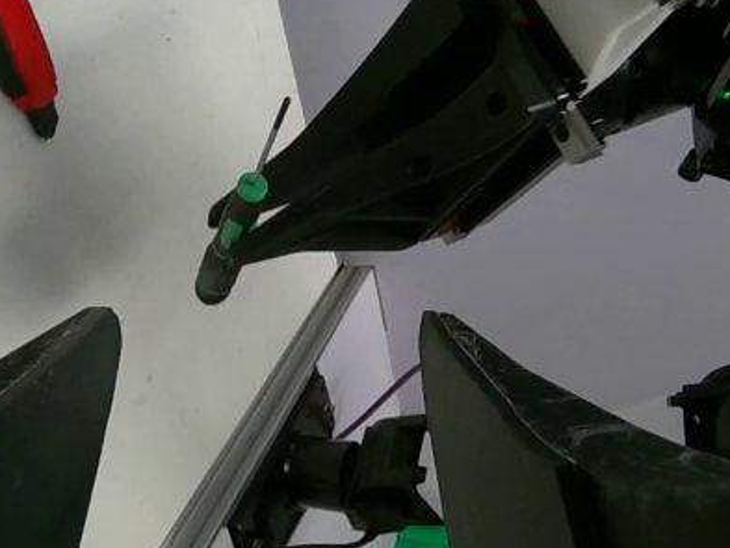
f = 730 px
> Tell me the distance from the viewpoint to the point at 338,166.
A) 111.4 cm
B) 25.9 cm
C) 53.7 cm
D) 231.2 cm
B
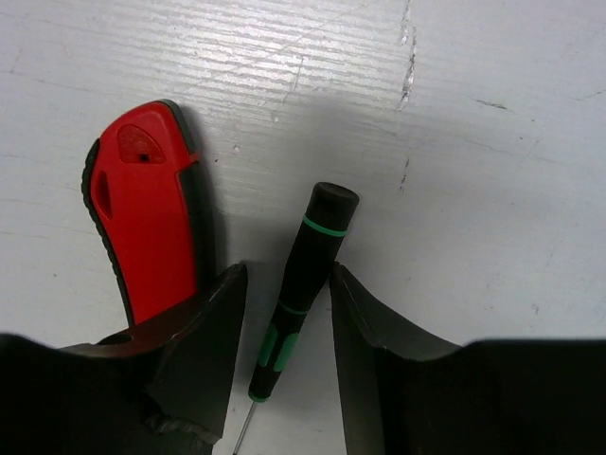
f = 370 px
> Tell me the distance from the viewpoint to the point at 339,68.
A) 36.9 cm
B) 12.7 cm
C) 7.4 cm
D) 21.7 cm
B
